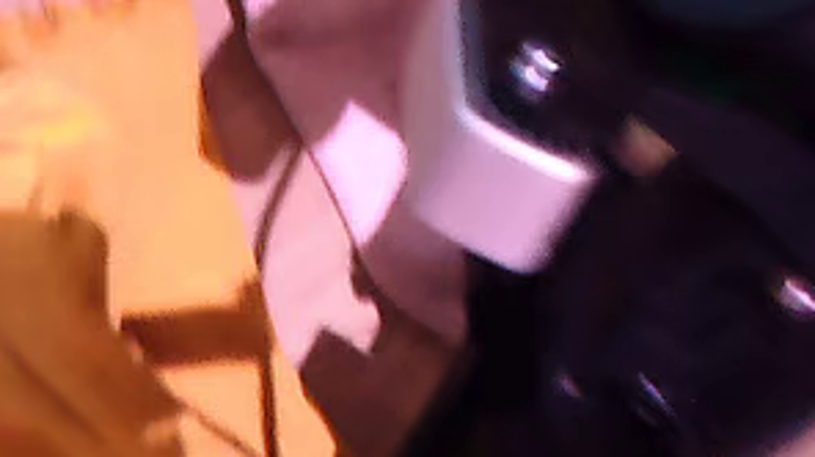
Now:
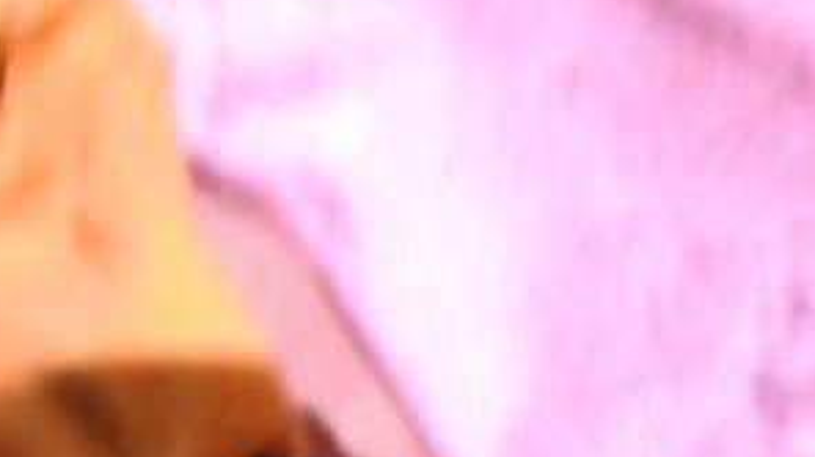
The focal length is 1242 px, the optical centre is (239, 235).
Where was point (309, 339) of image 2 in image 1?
[316, 164]
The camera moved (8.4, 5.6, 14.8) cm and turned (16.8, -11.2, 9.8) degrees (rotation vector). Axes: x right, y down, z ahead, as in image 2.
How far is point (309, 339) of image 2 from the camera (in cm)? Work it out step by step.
Match in image 1: (316, 164)
Lens distortion: small
With the camera's turn undone = (316, 164) rotated by (-16.8, 11.2, -9.8) degrees = (590, 502)
Parallax in x = 590 - 309 = 281 px
Pixels from centre = 590 - 239 = 351 px
Depth = (focal length * move right - pixels from centre * move ahead) / parallax = (1242 * 8.4 - 351 * 14.8) / 281 = (10432.8 - 5194.8) / 281 = 5238 / 281 = 18.6 cm
